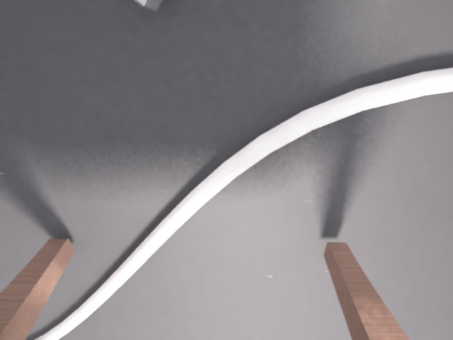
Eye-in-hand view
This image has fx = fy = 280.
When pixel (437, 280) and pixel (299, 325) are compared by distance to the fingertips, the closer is pixel (299, 325).
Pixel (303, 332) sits 0.090 m from the gripper's fingertips.
